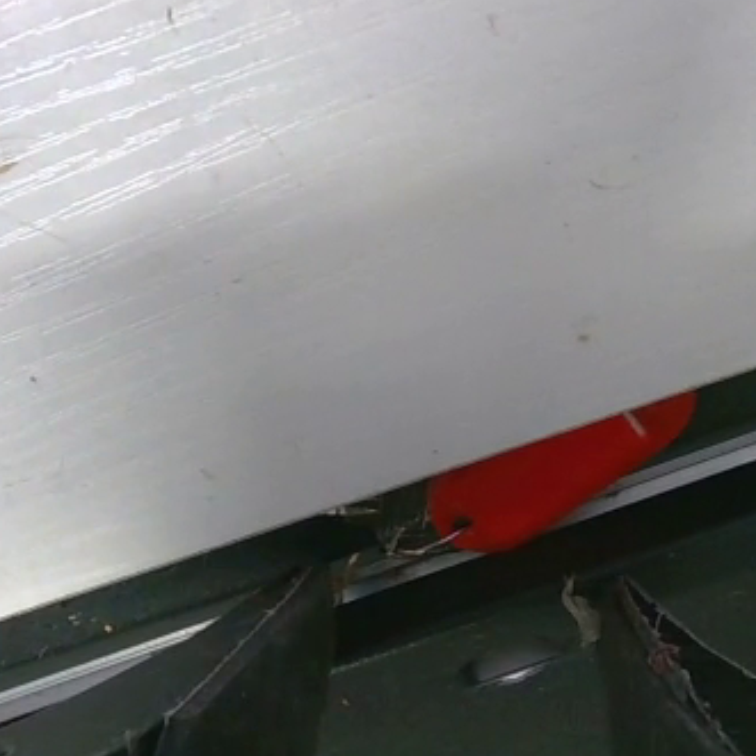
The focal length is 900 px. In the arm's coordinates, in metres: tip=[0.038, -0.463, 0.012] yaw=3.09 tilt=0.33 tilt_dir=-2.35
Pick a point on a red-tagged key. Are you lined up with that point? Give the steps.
Red-tagged key: pixel (492, 503)
Spot straight below the gripper: (460, 588)
Gap right in the picture ≈ 0.005 m
Gap up in the picture ≈ 0.017 m
Picture right, in the arm's axes = (cos(yaw), sin(yaw)) = (cos(3.09), sin(3.09)) = (-0.999, 0.052)
Picture up, in the arm's axes = (-sin(yaw), cos(yaw)) = (-0.052, -0.999)
Move = gap right * picture right + gap up * picture up = 0.005 * (-0.999, 0.052) + 0.017 * (-0.052, -0.999) = (-0.006, -0.017) m
New position = tip + move = (0.038, -0.463) + (-0.006, -0.017) = (0.032, -0.480) m
Distance to move = sqrt((-0.006)^2 + (-0.017)^2) = 0.018 m
Lined up (within 0.02 m)? 0.018 < 0.02, so yes
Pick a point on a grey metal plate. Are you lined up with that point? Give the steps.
Grey metal plate: pixel (183, 236)
Spot straight below the gripper: (460, 588)
Gap right in the picture ≈ -0.031 m
Gap up in the picture ≈ 0.065 m
Picture right, in the arm's axes = (cos(yaw), sin(yaw)) = (cos(3.09), sin(3.09)) = (-0.999, 0.052)
Picture up, in the arm's axes = (-sin(yaw), cos(yaw)) = (-0.052, -0.999)
Move = gap right * picture right + gap up * picture up = -0.031 * (-0.999, 0.052) + 0.065 * (-0.052, -0.999) = (0.028, -0.067) m
New position = tip + move = (0.038, -0.463) + (0.028, -0.067) = (0.066, -0.530) m
Distance to move = sqrt(0.028^2 + (-0.067)^2) = 0.073 m
Lined up (within 0.02 m)? 0.073 >= 0.02, so no
